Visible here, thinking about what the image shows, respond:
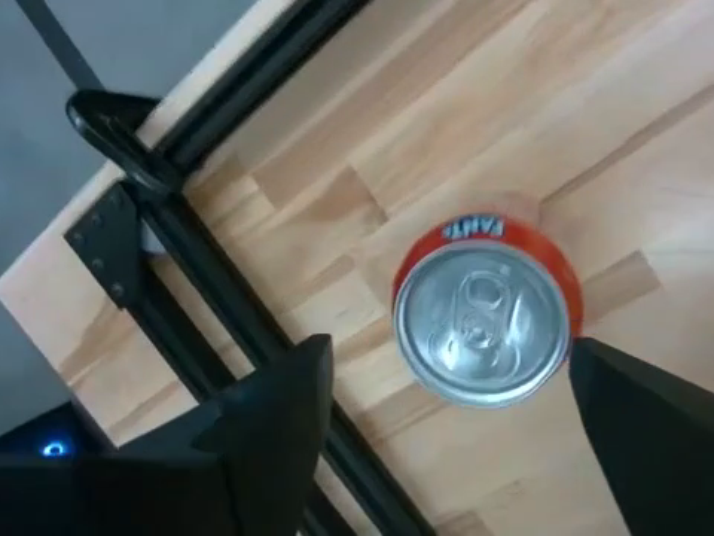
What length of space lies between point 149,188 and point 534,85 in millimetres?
221

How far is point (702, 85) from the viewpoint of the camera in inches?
8.21

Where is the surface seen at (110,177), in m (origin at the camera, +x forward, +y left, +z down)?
(0.332, 0.159, -0.059)

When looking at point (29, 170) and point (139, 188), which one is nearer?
point (139, 188)

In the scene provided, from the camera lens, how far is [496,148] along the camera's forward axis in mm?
249

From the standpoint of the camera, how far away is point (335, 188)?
287mm

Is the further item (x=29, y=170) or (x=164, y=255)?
(x=29, y=170)

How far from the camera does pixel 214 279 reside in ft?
1.012

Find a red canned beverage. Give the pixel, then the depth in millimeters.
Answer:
(487,313), 180 millimeters

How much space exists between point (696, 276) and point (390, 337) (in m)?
0.172

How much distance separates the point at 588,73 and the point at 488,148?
0.059 metres

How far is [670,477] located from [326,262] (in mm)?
244

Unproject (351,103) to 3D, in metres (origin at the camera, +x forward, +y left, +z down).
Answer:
(0.271, 0.002, -0.092)

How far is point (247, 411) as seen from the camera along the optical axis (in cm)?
7.1

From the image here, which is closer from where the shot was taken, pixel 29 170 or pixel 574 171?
pixel 574 171

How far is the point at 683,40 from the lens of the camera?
207 millimetres

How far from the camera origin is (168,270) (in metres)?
0.337

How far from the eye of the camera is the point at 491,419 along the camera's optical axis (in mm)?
286
